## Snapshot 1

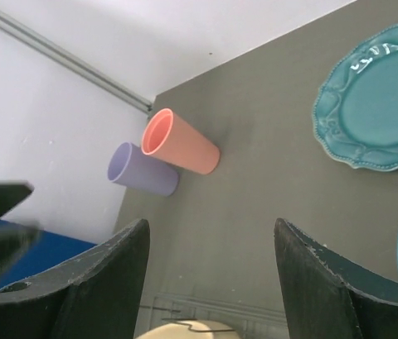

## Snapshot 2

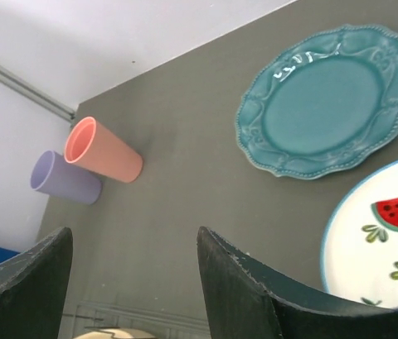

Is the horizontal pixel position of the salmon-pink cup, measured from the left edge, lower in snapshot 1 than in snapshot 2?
No
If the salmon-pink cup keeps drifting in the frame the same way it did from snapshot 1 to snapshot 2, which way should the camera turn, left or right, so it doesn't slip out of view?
Left
